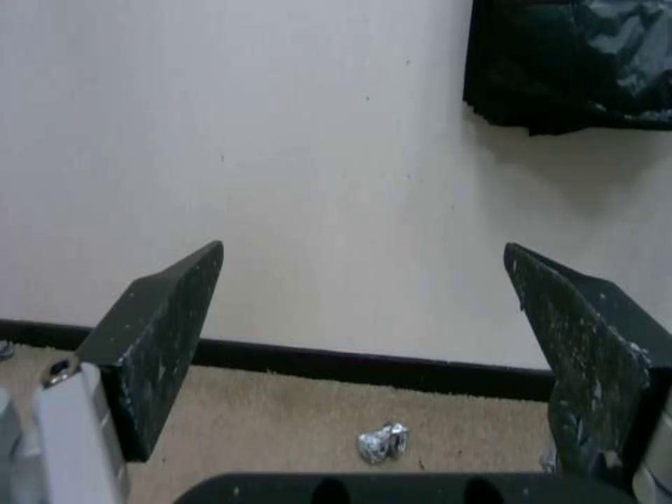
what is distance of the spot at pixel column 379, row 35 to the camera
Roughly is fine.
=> The camera is 55 cm from the spot at pixel column 379, row 35.
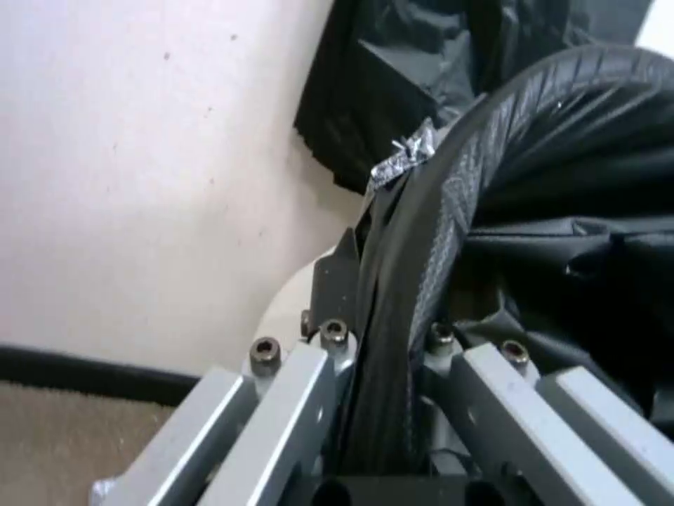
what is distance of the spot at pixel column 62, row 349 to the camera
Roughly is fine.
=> The camera is 50 cm from the spot at pixel column 62, row 349.
